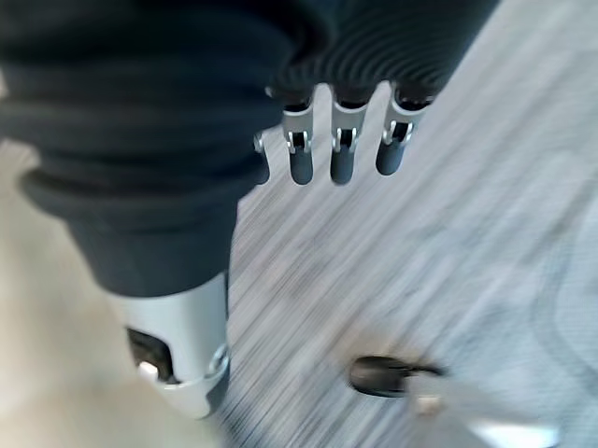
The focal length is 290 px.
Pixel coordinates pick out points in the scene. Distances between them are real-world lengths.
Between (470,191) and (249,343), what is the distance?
1.859 feet

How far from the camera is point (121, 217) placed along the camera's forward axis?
4.9 cm

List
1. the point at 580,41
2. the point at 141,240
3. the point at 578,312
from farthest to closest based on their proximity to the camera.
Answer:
the point at 580,41 > the point at 578,312 > the point at 141,240

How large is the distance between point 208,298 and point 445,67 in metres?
0.07

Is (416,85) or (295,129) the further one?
(295,129)

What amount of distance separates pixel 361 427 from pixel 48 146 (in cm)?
63.7

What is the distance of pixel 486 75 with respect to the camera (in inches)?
26.09

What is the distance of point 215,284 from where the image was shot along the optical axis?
0.06 m

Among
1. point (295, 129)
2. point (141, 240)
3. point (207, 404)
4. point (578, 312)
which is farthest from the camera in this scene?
point (578, 312)

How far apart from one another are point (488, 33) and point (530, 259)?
0.55 meters

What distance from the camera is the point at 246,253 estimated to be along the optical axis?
724mm

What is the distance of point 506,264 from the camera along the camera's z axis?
0.54 meters

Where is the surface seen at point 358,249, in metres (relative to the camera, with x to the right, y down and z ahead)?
(0.157, 0.028, 0.638)

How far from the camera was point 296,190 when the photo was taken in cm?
72.9

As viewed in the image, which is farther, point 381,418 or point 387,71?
point 381,418

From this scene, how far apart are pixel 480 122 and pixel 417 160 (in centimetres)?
14.9

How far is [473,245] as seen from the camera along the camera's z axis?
57.2 cm

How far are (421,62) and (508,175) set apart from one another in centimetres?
67.6

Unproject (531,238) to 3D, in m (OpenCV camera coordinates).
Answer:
(0.454, 0.003, 0.544)

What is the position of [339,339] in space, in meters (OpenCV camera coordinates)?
(0.109, 0.209, 0.596)

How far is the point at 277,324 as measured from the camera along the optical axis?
64.7 centimetres

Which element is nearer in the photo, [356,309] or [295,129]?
[295,129]

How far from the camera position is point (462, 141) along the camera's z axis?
2.089 feet
